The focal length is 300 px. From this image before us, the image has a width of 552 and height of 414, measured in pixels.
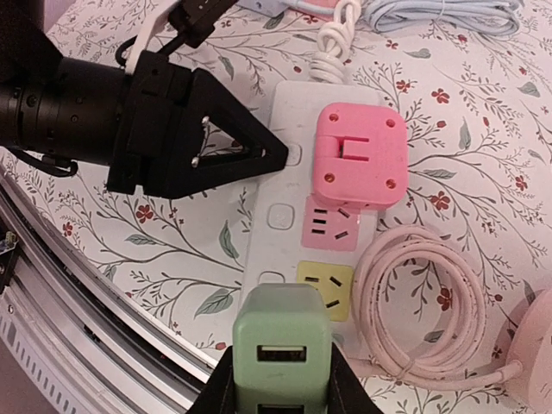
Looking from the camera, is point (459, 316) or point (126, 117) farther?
point (459, 316)

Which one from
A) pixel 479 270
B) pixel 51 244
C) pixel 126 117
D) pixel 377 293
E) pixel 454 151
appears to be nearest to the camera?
pixel 126 117

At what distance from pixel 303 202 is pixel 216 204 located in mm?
72

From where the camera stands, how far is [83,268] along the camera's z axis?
22.1 centimetres

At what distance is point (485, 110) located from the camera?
0.211m

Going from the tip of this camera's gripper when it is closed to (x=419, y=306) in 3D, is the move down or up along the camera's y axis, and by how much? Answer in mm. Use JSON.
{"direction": "down", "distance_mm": 19}

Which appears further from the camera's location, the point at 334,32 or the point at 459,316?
the point at 334,32

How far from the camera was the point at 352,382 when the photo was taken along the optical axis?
6.7cm

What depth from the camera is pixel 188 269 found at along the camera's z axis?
0.691 ft

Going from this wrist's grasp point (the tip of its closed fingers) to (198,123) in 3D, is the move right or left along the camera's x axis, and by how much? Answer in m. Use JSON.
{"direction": "left", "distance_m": 0.040}

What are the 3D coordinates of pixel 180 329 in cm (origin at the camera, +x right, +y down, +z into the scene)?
(-7.3, 9.3, 20.1)

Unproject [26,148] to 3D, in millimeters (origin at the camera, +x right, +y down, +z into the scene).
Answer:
(-133, -30, 114)

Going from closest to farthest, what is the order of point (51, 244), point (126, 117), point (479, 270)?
1. point (126, 117)
2. point (479, 270)
3. point (51, 244)

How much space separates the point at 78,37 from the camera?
30.0 cm

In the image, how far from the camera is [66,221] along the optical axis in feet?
0.766

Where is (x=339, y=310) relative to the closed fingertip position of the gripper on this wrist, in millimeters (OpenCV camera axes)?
(35, 9, 71)

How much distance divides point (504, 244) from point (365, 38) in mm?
221

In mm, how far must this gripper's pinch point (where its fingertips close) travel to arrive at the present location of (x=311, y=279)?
80

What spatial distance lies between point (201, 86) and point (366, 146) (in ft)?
0.325

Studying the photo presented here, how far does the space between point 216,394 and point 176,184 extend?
0.332 feet

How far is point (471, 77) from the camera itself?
0.722 ft

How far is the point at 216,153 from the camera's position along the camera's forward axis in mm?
229

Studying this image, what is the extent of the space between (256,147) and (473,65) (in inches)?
9.31

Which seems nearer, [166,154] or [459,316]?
[166,154]

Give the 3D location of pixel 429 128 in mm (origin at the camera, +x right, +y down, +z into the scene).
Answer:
(124, -64, 214)

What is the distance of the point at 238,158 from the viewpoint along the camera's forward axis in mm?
175

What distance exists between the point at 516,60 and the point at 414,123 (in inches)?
6.87
